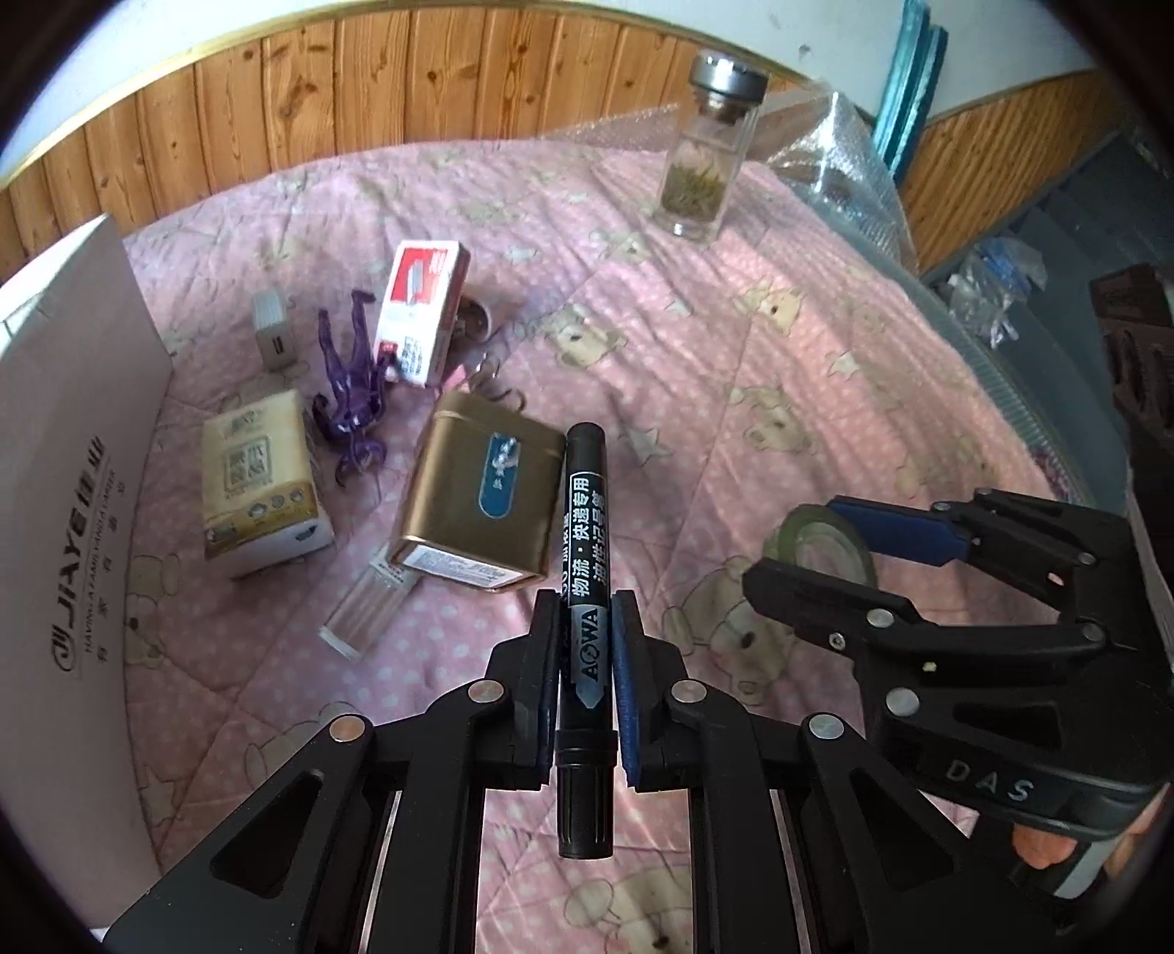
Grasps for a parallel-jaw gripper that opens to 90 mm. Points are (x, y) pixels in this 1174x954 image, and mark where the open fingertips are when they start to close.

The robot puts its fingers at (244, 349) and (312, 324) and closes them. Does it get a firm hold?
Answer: Yes

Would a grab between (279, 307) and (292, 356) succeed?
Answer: Yes

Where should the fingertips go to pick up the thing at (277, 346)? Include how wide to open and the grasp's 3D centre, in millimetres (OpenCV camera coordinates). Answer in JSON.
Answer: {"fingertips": [[246, 347], [307, 321]], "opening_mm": 42, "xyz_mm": [-180, -90, 213]}

